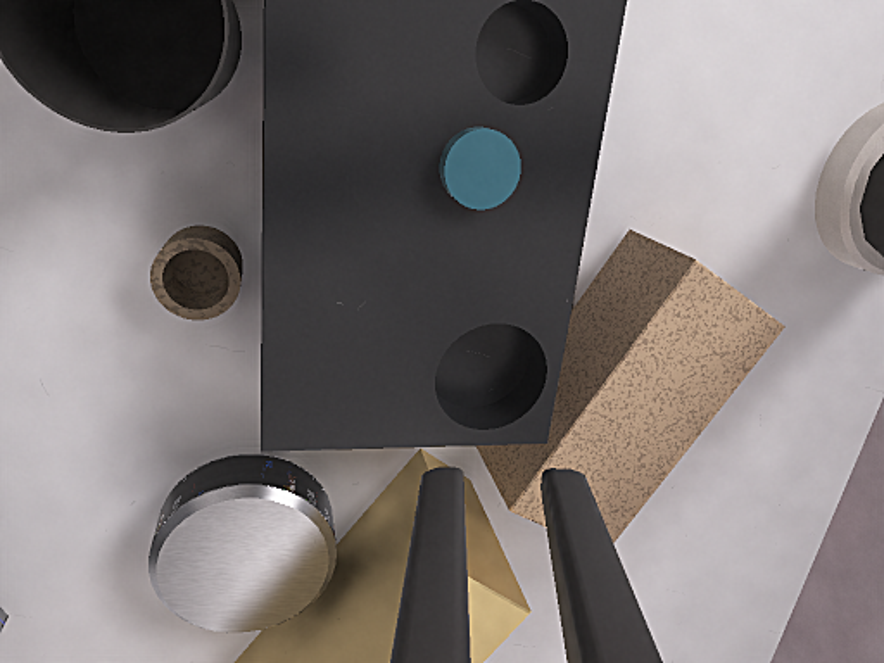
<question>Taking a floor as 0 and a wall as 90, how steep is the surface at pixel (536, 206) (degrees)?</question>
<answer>0</answer>
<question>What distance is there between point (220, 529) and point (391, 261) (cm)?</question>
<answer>15</answer>
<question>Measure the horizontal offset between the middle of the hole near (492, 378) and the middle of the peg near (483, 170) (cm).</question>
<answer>8</answer>
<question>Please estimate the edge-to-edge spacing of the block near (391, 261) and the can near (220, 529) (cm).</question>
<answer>4</answer>
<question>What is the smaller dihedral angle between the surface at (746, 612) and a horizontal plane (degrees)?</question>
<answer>0</answer>
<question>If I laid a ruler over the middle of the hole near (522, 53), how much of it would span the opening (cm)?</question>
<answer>3</answer>
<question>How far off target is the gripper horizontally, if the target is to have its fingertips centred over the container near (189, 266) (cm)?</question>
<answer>7</answer>
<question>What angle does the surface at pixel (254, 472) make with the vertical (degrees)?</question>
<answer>0</answer>
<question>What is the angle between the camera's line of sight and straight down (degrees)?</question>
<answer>25</answer>
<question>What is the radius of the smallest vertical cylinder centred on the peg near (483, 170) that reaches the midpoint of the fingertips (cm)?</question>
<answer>5</answer>
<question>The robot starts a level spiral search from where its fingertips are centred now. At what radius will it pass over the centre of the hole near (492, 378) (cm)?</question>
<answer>6</answer>
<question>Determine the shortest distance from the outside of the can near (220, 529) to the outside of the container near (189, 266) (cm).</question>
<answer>8</answer>
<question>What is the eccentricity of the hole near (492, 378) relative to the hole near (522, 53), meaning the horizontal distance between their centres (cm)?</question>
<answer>12</answer>
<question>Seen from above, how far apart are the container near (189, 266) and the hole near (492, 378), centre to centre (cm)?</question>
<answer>12</answer>
